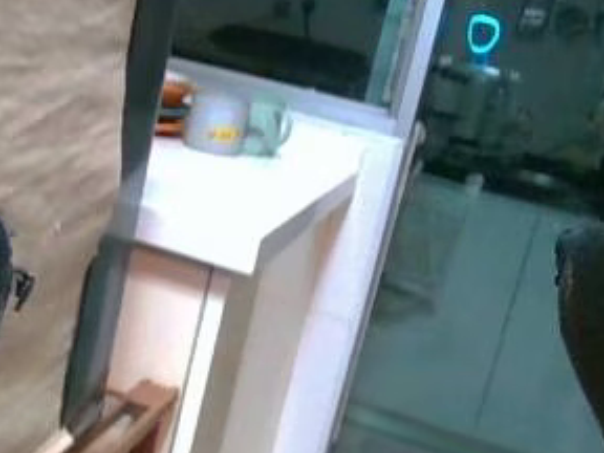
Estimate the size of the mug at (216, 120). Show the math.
Real size ≈ 6.7 cm
Endpoints: (209, 151), (223, 96)
Size in pixels = √((223 − 209)² + (151 − 96)²) = 57 px
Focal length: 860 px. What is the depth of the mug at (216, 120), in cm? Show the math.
Distance = focal length × real size ÷ size in pixels = 860 × 6.7 ÷ 57 = 101.1 cm
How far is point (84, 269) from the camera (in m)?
0.556
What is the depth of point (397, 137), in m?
1.139
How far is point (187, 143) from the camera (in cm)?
101.5
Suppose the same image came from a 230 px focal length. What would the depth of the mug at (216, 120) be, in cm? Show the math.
Distance = focal length × real size ÷ size in pixels = 230 × 6.7 ÷ 57 = 27.0 cm
